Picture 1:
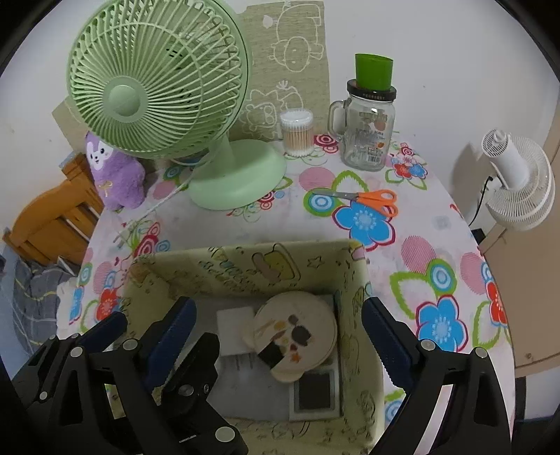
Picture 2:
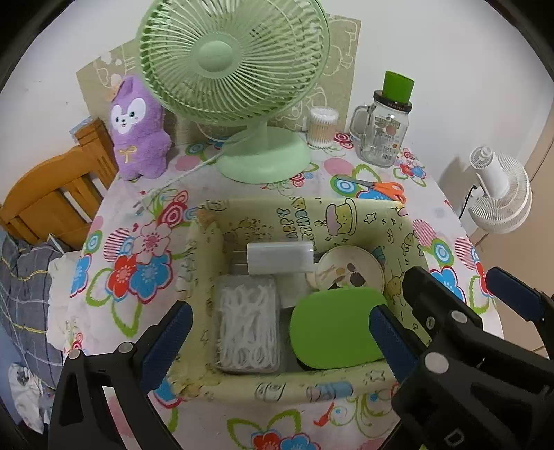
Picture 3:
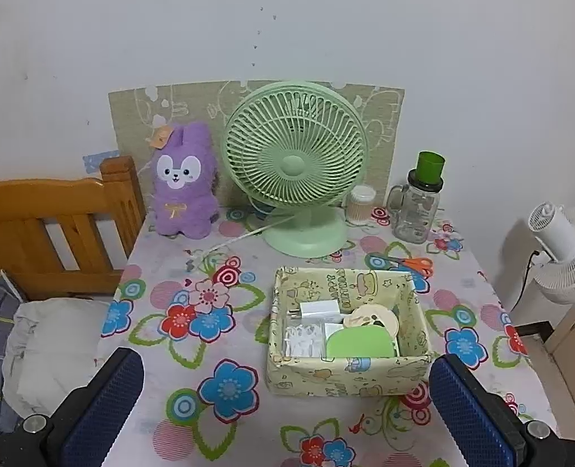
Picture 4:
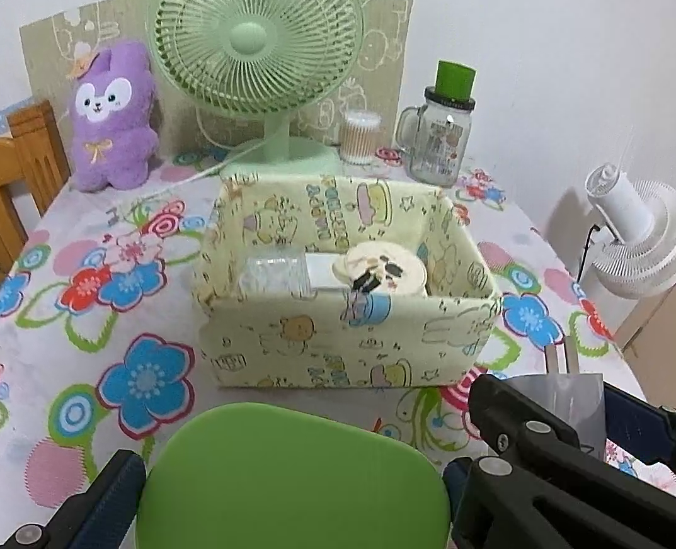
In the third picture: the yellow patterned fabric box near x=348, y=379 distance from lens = 38.3 cm.
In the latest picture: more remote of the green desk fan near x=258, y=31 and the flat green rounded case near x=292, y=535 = The green desk fan.
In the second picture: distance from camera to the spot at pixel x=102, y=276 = 24.1 cm.
